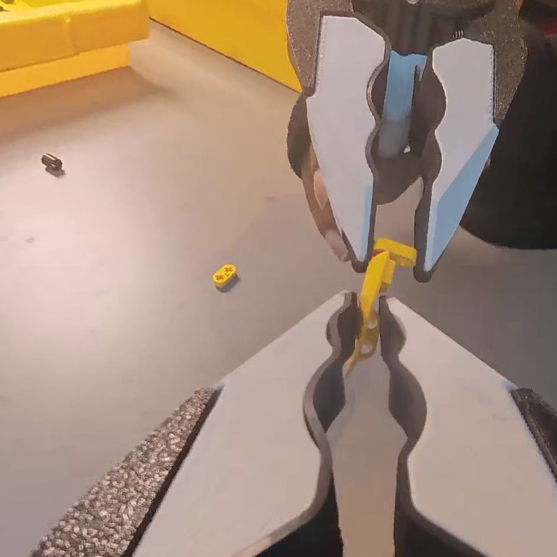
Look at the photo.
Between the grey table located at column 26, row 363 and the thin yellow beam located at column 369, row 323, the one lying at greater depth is the grey table.
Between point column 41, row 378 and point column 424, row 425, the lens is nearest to point column 424, row 425.
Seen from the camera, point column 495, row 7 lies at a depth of 19.6 centimetres.
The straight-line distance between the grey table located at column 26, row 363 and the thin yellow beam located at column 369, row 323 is 16.6 centimetres.
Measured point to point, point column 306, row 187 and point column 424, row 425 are 15.7 centimetres apart.
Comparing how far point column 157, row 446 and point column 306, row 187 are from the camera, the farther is point column 306, row 187.
